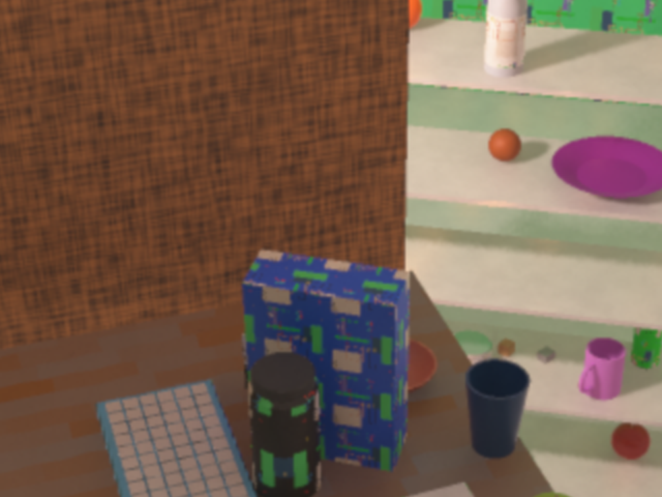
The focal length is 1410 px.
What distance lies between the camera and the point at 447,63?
7.451 ft

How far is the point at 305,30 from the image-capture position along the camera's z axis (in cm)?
160.5

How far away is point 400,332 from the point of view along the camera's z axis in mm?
1382

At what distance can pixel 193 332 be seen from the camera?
1663 mm

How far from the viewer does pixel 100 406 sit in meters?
1.53

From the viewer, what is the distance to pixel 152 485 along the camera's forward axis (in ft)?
4.66

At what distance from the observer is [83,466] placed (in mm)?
1470

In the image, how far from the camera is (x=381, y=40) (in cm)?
164.2

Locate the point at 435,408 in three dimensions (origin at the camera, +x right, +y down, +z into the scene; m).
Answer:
(0.114, 0.175, 1.540)

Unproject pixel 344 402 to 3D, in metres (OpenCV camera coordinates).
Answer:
(0.014, 0.156, 1.423)

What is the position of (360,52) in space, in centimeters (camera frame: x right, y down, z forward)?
(3.5, -22.6, 164.3)

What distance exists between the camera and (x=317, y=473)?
1.41 meters
